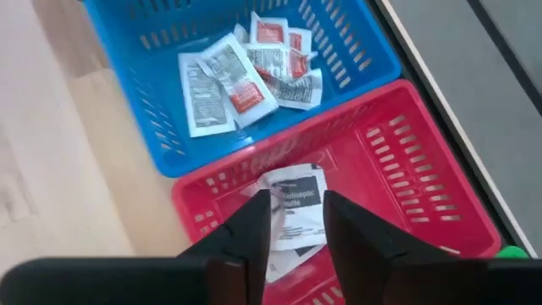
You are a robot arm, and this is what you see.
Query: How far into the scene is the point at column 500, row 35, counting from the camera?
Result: 1108 millimetres.
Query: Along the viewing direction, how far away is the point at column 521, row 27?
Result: 1118 millimetres.
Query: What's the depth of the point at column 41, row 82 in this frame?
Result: 188 millimetres.
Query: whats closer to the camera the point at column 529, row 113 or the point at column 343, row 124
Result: The point at column 343, row 124.
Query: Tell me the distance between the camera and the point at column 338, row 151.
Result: 210 millimetres.
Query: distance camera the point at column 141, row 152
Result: 190 millimetres.
